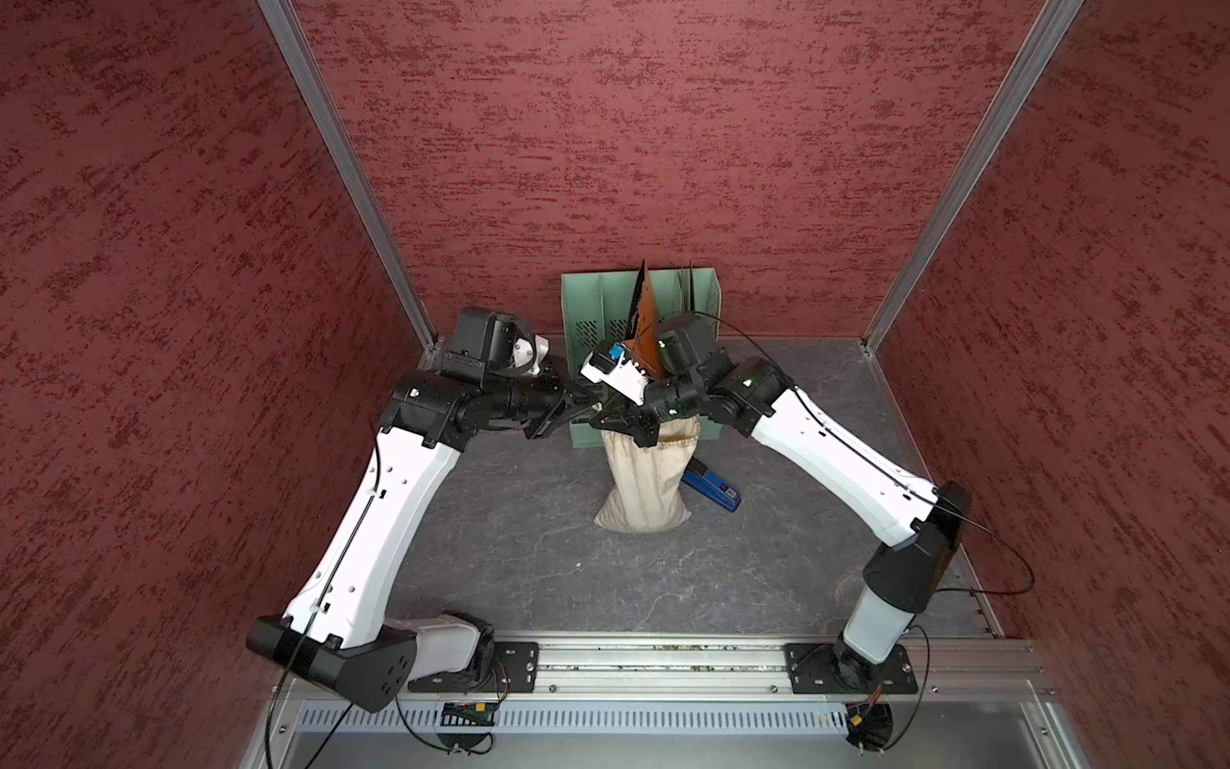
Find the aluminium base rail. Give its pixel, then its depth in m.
(588, 685), 0.744 m
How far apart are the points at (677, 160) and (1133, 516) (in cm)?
88.7
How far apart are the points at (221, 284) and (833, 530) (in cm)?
108.8
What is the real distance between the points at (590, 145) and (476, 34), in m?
0.244
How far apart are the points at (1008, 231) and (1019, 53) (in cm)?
28.2
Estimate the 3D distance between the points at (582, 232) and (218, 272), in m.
0.624
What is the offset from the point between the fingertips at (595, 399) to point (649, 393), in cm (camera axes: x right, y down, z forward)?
7.5, -0.9, -4.5
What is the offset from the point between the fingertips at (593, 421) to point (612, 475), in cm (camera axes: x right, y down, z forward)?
2.7, 9.1, 5.2
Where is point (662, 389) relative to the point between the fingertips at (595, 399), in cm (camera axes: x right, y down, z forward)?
9.3, -1.6, -5.5
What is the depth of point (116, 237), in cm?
50.7
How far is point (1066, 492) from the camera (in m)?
0.718
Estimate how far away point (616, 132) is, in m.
0.858
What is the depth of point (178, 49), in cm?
57.1
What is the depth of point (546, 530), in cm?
90.2
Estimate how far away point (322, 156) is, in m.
0.850
